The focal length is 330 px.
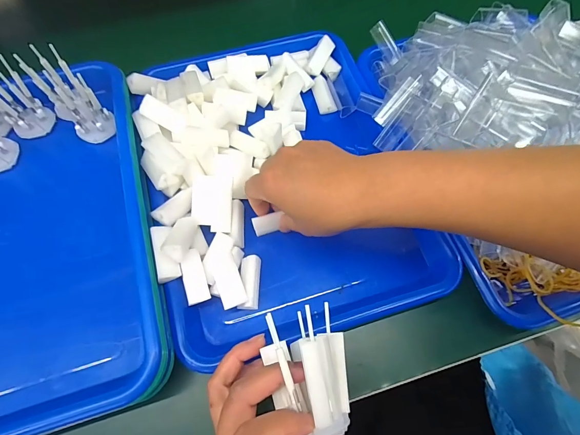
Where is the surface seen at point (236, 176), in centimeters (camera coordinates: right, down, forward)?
(-5.3, -4.1, 32.4)

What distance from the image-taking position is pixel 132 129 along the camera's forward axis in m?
0.322

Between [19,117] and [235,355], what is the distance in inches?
12.09

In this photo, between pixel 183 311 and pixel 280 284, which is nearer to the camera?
pixel 183 311

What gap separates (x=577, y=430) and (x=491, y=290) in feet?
0.366

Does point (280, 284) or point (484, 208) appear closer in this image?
point (484, 208)

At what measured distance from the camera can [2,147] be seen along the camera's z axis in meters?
0.315

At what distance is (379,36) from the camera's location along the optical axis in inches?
14.92

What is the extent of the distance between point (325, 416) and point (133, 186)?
23.4cm

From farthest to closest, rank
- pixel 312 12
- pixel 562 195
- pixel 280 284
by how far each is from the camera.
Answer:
pixel 312 12
pixel 280 284
pixel 562 195

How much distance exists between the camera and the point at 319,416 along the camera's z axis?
7.19 inches

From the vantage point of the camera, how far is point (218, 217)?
1.006 feet

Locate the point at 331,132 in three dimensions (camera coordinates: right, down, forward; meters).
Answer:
(0.048, -0.099, 0.383)

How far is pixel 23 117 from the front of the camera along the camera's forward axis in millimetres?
319

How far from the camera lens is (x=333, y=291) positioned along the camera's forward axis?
11.75 inches

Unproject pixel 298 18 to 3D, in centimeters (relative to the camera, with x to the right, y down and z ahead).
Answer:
(2.5, -59.9, 98.7)

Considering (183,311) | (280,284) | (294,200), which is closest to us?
(294,200)

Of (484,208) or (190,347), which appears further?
(190,347)

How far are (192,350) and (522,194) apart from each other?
25.0 cm

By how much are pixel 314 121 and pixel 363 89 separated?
6.5 centimetres

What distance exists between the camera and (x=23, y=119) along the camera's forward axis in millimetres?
319

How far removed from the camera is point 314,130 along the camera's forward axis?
0.383m

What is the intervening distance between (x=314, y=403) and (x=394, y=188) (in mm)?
135
